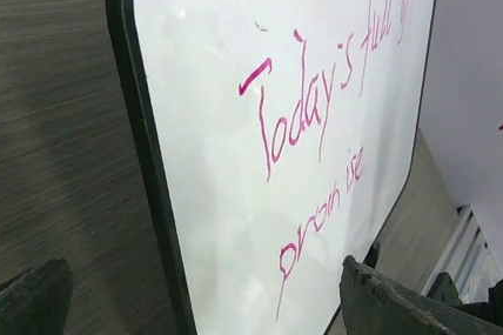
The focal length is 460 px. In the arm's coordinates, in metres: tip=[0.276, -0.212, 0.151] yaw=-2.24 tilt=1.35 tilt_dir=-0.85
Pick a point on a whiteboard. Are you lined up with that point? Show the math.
Whiteboard: at (273, 47)
Going straight down, the gripper lands at: (177, 281)
Offset right in the image ≈ 0.013 m
Offset up in the image ≈ 0.084 m
Image right, in the arm's axes = (cos(yaw), sin(yaw)) = (cos(-2.24), sin(-2.24)) = (-0.620, -0.784)
Image up, in the arm's axes = (-sin(yaw), cos(yaw)) = (0.784, -0.620)
Move = offset right × image right + offset up × image up = 0.013 × (-0.620, -0.784) + 0.084 × (0.784, -0.620) = (0.058, -0.062) m
Goal = tip + move = (0.276, -0.212) + (0.058, -0.062) = (0.334, -0.274) m
Length of the move = √(0.058² + (-0.062)²) = 0.085 m
Lined up (within 0.02 m)? 0.085 ≥ 0.02, so no
